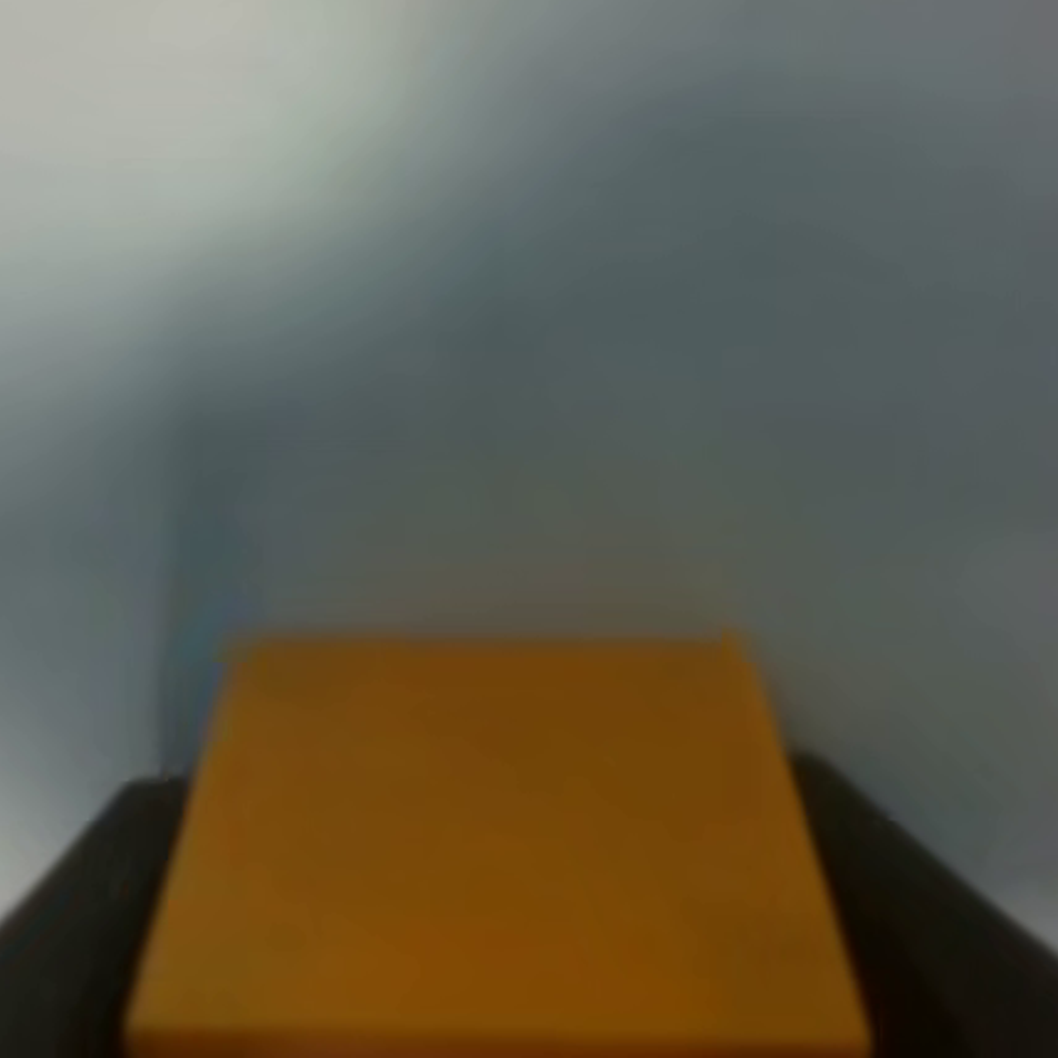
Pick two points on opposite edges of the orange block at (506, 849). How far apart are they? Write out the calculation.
Actual size ≈ 4.1 cm
Edges: (179, 849), (809, 849)
Size in pixels = 809 − 179 = 630 px
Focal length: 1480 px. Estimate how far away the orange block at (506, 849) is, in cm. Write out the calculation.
Distance from the camera = focal length × actual size ÷ size in pixels = 1480 × 4.1 ÷ 630 = 9.6 cm
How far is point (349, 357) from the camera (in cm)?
10.8
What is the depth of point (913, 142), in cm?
9.9
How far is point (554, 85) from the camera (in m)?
0.10
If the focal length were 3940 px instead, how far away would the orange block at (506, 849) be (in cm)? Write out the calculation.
Distance from the camera = focal length × actual size ÷ size in pixels = 3940 × 4.1 ÷ 630 = 25.6 cm
